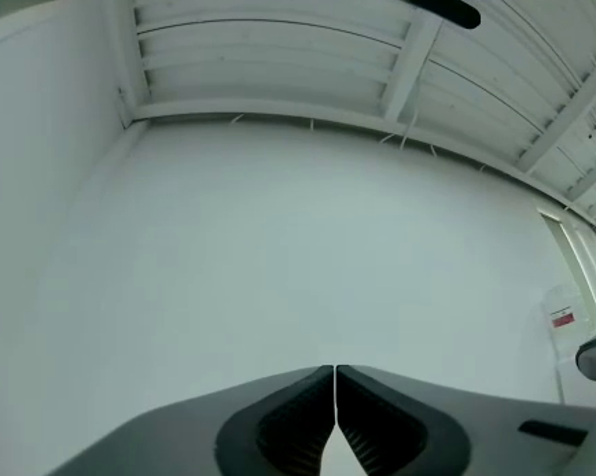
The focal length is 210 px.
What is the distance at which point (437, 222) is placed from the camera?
1.076 m

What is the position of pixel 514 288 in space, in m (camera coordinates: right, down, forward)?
(1.336, 0.276, 0.846)

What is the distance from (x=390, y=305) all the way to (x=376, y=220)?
18.19 inches

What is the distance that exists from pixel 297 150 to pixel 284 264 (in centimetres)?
82.5

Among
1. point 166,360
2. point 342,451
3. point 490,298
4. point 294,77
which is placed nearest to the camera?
point 342,451

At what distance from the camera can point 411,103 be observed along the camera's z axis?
1.359 meters

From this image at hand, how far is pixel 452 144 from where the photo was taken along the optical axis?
1.435 metres

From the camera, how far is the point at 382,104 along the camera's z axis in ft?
4.587

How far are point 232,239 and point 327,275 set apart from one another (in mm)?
432

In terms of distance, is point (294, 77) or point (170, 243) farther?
point (294, 77)

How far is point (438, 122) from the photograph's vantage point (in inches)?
57.65

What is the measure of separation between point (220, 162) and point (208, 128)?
46.3cm

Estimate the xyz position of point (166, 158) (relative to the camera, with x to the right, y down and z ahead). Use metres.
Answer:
(-0.813, -0.502, 1.195)

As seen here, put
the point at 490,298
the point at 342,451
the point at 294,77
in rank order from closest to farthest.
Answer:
the point at 342,451 → the point at 490,298 → the point at 294,77

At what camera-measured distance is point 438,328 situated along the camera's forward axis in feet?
2.338

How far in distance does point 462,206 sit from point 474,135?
0.955m

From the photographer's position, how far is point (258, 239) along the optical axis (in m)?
0.905

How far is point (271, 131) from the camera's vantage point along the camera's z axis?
143.5 centimetres

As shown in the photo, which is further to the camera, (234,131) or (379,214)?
(234,131)

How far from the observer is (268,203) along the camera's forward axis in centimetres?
102.8

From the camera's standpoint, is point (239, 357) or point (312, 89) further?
point (312, 89)

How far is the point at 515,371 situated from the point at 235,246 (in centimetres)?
152.2

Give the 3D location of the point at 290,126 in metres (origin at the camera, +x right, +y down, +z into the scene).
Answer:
(-0.073, -0.828, 1.490)
